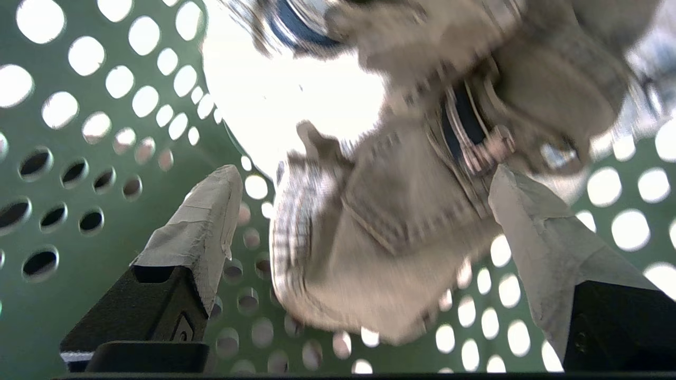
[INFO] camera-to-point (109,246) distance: 20 centimetres
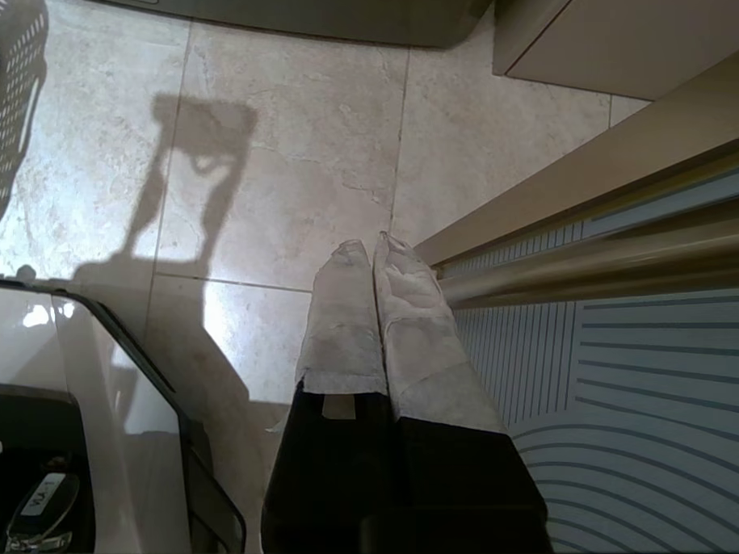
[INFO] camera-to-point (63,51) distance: 72 centimetres
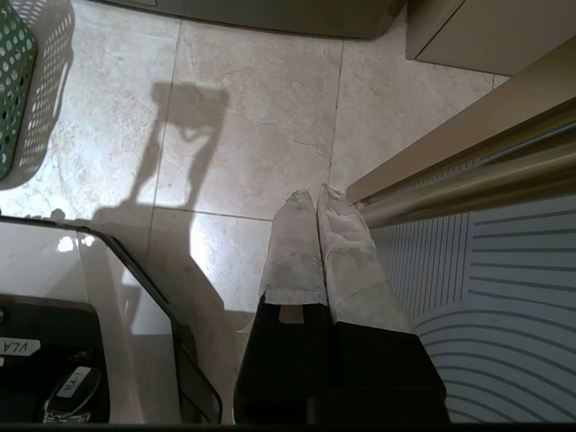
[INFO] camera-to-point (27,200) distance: 72 centimetres
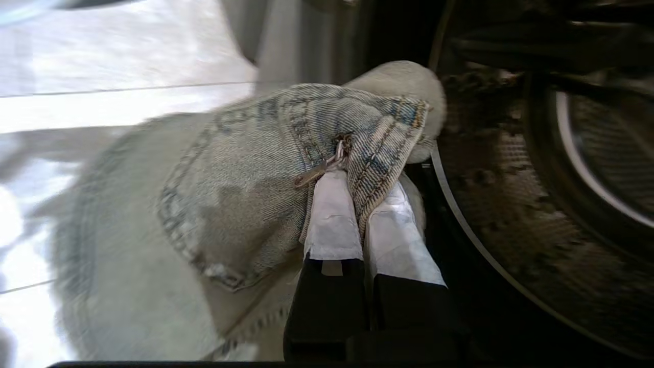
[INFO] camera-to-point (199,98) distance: 70 centimetres
